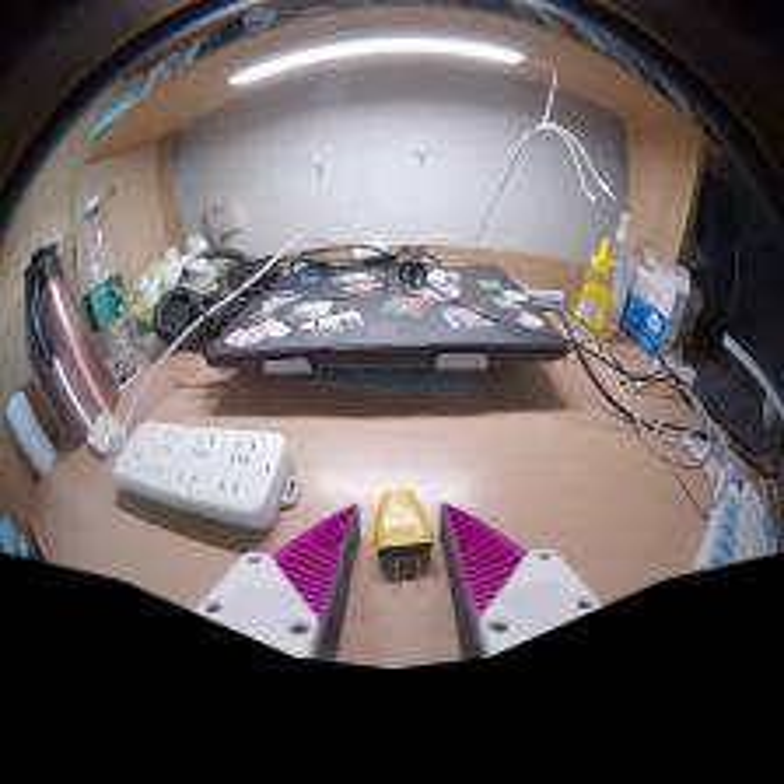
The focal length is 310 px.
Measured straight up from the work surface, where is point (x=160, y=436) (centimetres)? 3.0 cm
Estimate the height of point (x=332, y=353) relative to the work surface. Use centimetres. 5.4 cm
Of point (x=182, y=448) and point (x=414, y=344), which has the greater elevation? point (x=414, y=344)
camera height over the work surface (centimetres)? 19.3 cm
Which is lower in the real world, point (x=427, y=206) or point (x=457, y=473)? point (x=457, y=473)
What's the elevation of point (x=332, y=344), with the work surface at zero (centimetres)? 6.0 cm
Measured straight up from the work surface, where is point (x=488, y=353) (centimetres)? 5.1 cm
